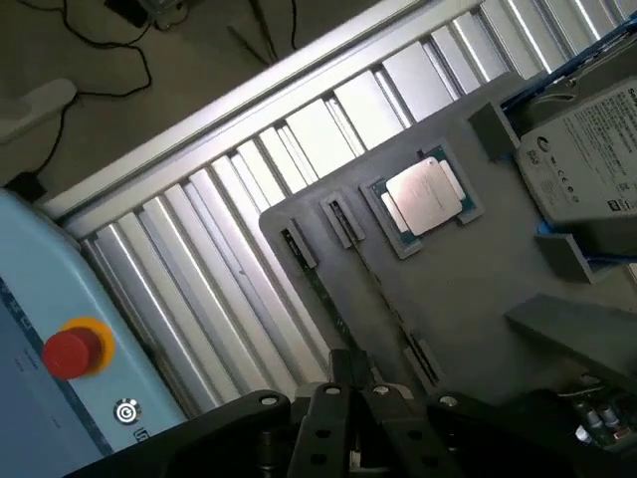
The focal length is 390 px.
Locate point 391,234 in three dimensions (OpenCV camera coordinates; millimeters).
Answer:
(49, -6, 259)

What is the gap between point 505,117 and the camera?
0.230 metres

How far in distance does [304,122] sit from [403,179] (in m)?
0.082

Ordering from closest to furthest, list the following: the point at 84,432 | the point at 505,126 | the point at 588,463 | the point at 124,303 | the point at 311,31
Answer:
the point at 588,463, the point at 505,126, the point at 84,432, the point at 124,303, the point at 311,31

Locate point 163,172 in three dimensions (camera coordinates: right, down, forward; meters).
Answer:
(-0.111, -0.051, 0.282)

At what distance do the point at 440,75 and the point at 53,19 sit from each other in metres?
1.352

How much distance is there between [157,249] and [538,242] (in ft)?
0.882

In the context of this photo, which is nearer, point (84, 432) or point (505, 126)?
point (505, 126)

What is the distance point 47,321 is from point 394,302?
225mm

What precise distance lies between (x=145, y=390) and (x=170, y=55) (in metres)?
1.152

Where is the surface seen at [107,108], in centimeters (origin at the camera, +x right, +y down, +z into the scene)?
(-62.2, -40.2, 115.2)

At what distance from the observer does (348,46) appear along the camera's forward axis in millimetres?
278

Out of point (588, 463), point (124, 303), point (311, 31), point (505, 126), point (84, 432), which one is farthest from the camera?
point (311, 31)

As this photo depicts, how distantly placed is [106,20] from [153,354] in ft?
4.079

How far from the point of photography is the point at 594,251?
232mm

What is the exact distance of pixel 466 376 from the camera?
271mm

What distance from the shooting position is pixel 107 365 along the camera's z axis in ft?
0.798

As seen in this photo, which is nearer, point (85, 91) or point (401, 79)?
point (401, 79)

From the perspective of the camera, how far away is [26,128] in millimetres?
1164

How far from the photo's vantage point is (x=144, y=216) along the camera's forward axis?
28.9 centimetres

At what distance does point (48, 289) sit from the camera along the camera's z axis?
0.243m

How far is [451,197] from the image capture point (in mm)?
256
